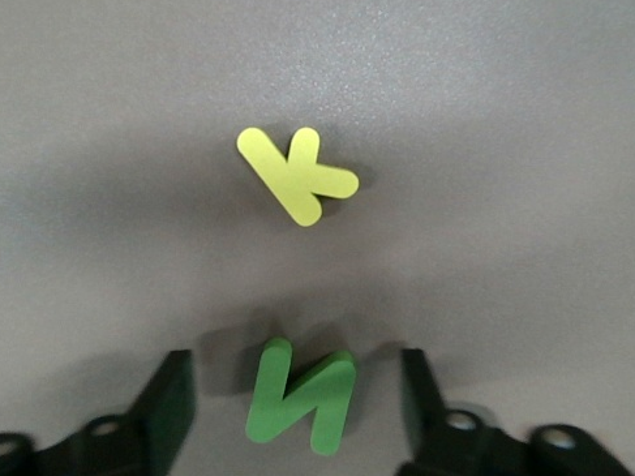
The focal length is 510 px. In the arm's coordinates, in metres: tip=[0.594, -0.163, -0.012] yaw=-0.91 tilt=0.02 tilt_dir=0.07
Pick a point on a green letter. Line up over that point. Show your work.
Green letter: at (301, 395)
Going straight down, the gripper lands at: (296, 369)
Offset right in the image ~ 0.002 m
Offset up in the image ~ -0.003 m
Image right, in the arm's axes = (cos(yaw), sin(yaw)) = (cos(-0.91), sin(-0.91)) = (0.614, -0.790)
Image up, in the arm's axes = (-sin(yaw), cos(yaw)) = (0.790, 0.614)
Move = offset right * image right + offset up * image up = 0.002 * (0.614, -0.790) + (-0.003) * (0.790, 0.614) = (-0.001, -0.003) m
Goal = tip + move = (0.594, -0.163) + (-0.001, -0.003) = (0.593, -0.166) m
Distance to move = sqrt((-0.001)**2 + (-0.003)**2) = 0.003 m
Lined up before the move (within 0.02 m)? 0.003 < 0.02, so yes
